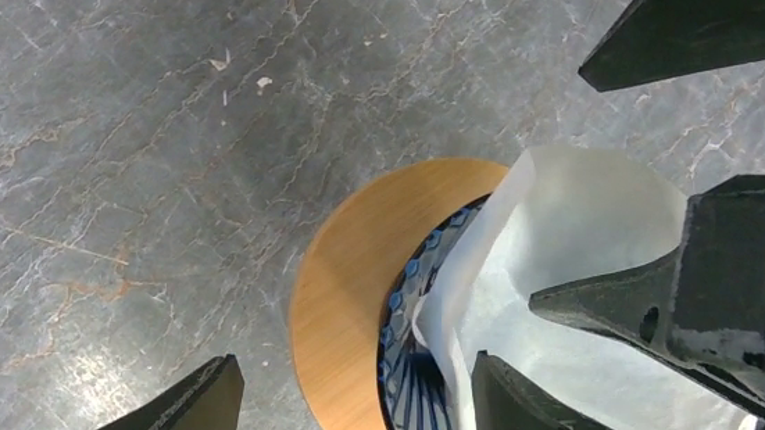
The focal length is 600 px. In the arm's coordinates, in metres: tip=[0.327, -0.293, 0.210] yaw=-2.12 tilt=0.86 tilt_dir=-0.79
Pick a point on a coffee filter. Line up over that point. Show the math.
Coffee filter: at (585, 211)
Where the gripper would land: (313, 343)
Error right in the image ≈ 0.062 m
Error up in the image ≈ 0.040 m
Image right, in the arm's axes = (cos(yaw), sin(yaw)) = (cos(-2.12), sin(-2.12)) = (-0.522, -0.853)
Image up, in the arm's axes = (-sin(yaw), cos(yaw)) = (0.853, -0.522)
Move = error right * image right + error up * image up = 0.062 * (-0.522, -0.853) + 0.040 * (0.853, -0.522) = (0.002, -0.074) m
New position = tip + move = (0.327, -0.293) + (0.002, -0.074) = (0.329, -0.367) m
Length of the move = sqrt(0.002^2 + (-0.074)^2) = 0.074 m
Lined up before the move (within 0.02 m)? 0.074 >= 0.02, so no
